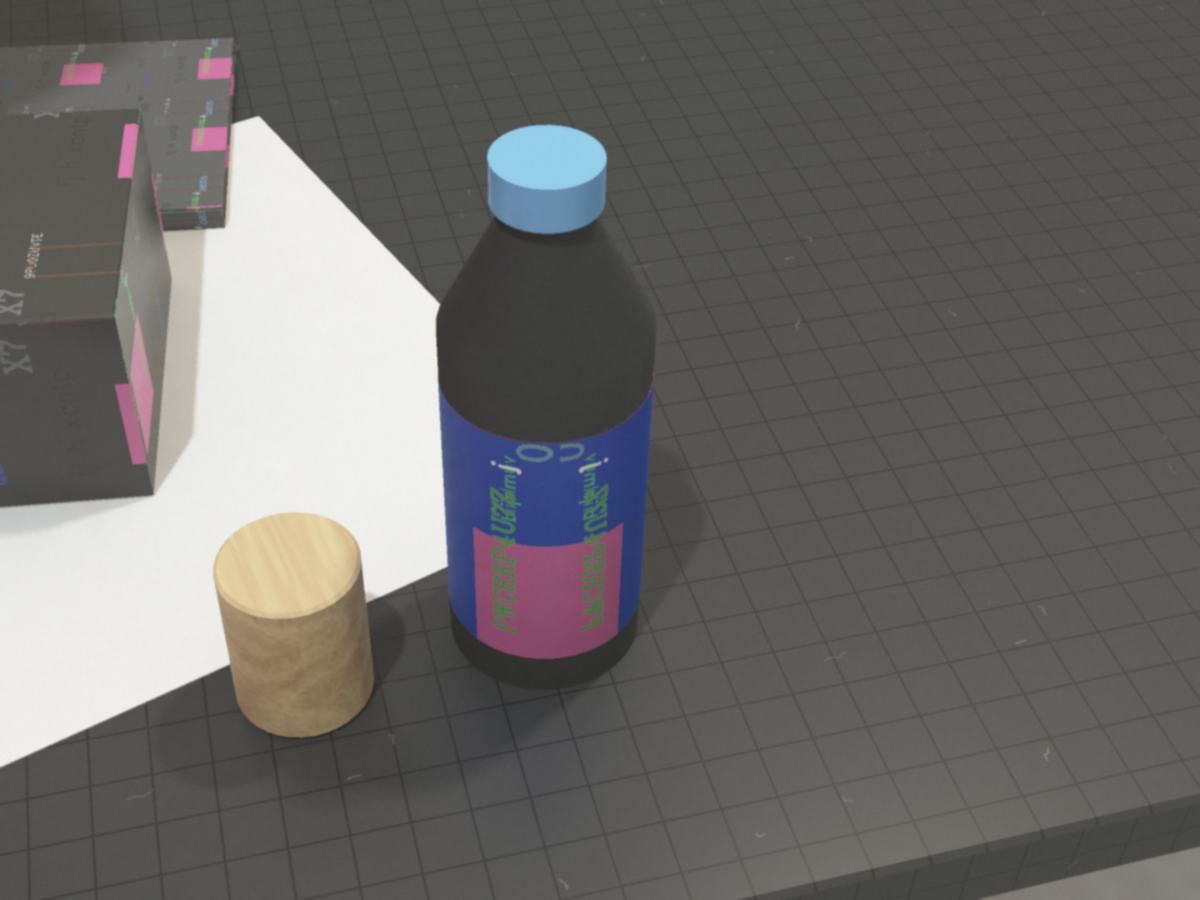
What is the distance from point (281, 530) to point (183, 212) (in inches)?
9.69

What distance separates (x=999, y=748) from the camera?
496 millimetres

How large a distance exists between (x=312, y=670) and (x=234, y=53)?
0.42m

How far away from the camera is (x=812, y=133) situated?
75.4cm

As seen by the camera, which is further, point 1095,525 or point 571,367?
point 1095,525

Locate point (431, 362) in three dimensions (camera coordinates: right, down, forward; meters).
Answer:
(-0.064, -0.033, 0.624)

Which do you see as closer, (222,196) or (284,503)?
(284,503)

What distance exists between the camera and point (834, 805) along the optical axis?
0.48m

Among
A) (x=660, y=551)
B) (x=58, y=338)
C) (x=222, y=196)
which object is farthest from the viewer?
(x=222, y=196)

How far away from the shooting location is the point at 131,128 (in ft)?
1.95

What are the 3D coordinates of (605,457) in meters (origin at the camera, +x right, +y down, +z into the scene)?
(0.002, 0.002, 0.449)

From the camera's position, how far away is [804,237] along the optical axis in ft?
2.27

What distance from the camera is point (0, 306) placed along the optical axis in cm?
51.4

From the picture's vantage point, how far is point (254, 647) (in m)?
0.47

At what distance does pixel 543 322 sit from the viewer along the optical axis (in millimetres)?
422

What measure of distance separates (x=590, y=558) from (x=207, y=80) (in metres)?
0.39

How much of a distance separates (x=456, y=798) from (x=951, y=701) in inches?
6.14
